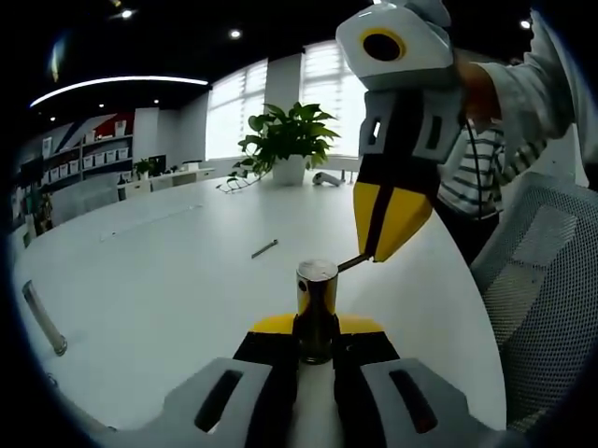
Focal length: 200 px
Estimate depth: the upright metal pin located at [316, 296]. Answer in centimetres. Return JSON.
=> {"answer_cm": 8}
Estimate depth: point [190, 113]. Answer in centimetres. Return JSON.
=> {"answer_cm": 354}
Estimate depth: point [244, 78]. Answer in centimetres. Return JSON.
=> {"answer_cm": 274}
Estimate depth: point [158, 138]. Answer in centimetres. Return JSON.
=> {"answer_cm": 346}
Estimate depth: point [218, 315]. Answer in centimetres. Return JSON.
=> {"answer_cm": 13}
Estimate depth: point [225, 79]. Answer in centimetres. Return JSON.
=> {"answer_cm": 293}
